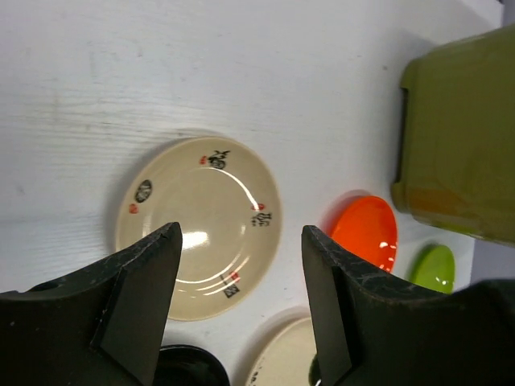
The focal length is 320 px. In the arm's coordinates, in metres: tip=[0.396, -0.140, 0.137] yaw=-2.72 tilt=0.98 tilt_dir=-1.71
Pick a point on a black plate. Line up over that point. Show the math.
Black plate: pixel (185, 365)
Going straight down, the gripper lands at: (151, 206)
Gap right in the picture ~ 0.023 m
Gap up in the picture ~ -0.137 m
Picture right, in the arm's axes = (cos(yaw), sin(yaw)) = (cos(-2.72), sin(-2.72)) = (-0.912, -0.409)
Picture up, in the arm's axes = (-sin(yaw), cos(yaw)) = (0.409, -0.912)
Move = gap right * picture right + gap up * picture up = 0.023 * (-0.912, -0.409) + (-0.137) * (0.409, -0.912) = (-0.077, 0.116) m
Goal = tip + move = (0.396, -0.140) + (-0.077, 0.116) = (0.319, -0.024) m
Length of the move = sqrt((-0.077)**2 + 0.116**2) = 0.139 m
Lined up already (within 0.02 m)? 0.139 >= 0.02, so no
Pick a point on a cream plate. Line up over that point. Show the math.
Cream plate: pixel (210, 184)
Going straight down, the gripper lands at: (151, 206)
Gap right in the picture ~ 0.050 m
Gap up in the picture ~ 0.015 m
Picture right, in the arm's axes = (cos(yaw), sin(yaw)) = (cos(-2.72), sin(-2.72)) = (-0.912, -0.409)
Picture up, in the arm's axes = (-sin(yaw), cos(yaw)) = (0.409, -0.912)
Move = gap right * picture right + gap up * picture up = 0.050 * (-0.912, -0.409) + 0.015 * (0.409, -0.912) = (-0.039, -0.034) m
Goal = tip + move = (0.396, -0.140) + (-0.039, -0.034) = (0.357, -0.174) m
Length of the move = sqrt((-0.039)**2 + (-0.034)**2) = 0.052 m
Lined up already (within 0.02 m)? 0.052 >= 0.02, so no
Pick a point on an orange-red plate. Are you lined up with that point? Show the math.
Orange-red plate: pixel (365, 228)
Going straight down, the gripper lands at: (151, 206)
Gap right in the picture ~ 0.276 m
Gap up in the picture ~ -0.051 m
Picture right, in the arm's axes = (cos(yaw), sin(yaw)) = (cos(-2.72), sin(-2.72)) = (-0.912, -0.409)
Picture up, in the arm's axes = (-sin(yaw), cos(yaw)) = (0.409, -0.912)
Move = gap right * picture right + gap up * picture up = 0.276 * (-0.912, -0.409) + (-0.051) * (0.409, -0.912) = (-0.273, -0.066) m
Goal = tip + move = (0.396, -0.140) + (-0.273, -0.066) = (0.123, -0.206) m
Length of the move = sqrt((-0.273)**2 + (-0.066)**2) = 0.281 m
Lined up (within 0.02 m)? 0.281 >= 0.02, so no
